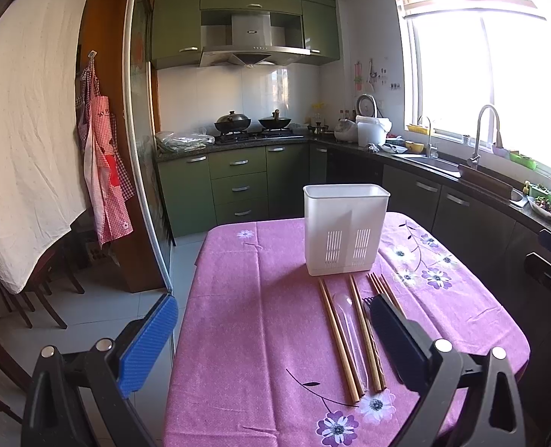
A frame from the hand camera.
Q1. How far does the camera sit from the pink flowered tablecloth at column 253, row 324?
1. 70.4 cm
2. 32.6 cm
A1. 2. 32.6 cm

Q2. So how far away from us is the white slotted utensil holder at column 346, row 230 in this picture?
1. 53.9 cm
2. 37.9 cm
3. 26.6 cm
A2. 2. 37.9 cm

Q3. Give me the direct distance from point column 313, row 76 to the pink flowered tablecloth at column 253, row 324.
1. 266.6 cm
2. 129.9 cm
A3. 1. 266.6 cm

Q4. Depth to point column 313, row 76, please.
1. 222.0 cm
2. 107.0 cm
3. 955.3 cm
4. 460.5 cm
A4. 1. 222.0 cm

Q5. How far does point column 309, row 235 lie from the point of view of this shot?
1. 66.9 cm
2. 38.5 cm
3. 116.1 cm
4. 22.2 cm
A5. 2. 38.5 cm

